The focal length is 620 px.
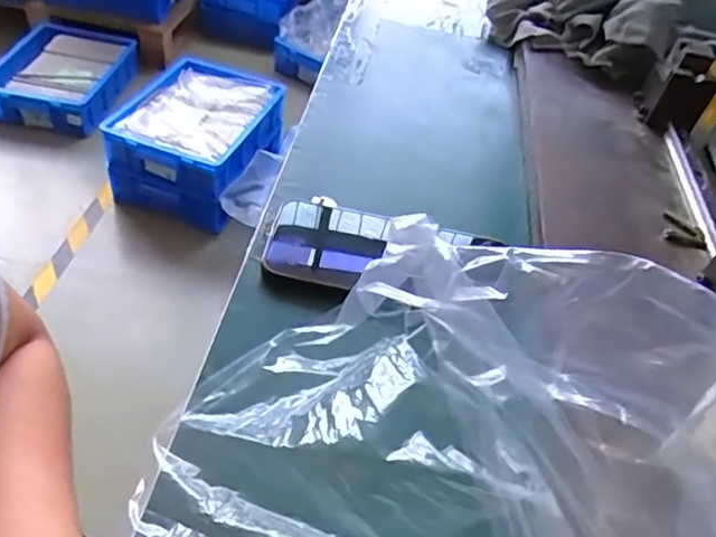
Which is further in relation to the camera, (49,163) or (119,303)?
(49,163)

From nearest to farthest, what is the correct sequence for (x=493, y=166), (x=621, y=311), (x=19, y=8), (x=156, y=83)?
(x=621, y=311)
(x=493, y=166)
(x=156, y=83)
(x=19, y=8)

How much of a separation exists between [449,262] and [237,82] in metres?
1.47

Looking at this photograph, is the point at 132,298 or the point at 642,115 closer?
the point at 642,115

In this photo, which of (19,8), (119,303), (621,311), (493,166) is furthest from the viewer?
(19,8)

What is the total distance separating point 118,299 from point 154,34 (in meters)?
1.05

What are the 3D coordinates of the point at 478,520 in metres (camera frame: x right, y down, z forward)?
(0.048, 0.102, 0.255)

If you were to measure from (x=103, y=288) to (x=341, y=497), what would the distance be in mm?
1347

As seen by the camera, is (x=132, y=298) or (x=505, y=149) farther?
(x=132, y=298)

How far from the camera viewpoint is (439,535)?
0.26m

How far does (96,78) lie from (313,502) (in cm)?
179.9

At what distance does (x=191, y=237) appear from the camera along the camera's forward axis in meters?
1.52

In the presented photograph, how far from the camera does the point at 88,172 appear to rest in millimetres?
1739

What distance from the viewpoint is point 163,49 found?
2111 millimetres

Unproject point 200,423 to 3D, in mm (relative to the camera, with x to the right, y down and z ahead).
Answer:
(-77, 75, 300)

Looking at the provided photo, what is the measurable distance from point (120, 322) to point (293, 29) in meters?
1.23

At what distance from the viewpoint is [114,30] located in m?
1.99

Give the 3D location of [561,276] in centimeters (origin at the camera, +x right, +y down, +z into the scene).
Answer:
(8.2, 0.3, 25.7)

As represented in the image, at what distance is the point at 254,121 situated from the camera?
1574mm

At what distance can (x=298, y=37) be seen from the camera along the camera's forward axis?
6.952ft

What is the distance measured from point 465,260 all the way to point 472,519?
0.346 feet

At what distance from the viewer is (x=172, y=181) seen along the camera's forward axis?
1439mm

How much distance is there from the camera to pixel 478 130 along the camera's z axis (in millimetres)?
556
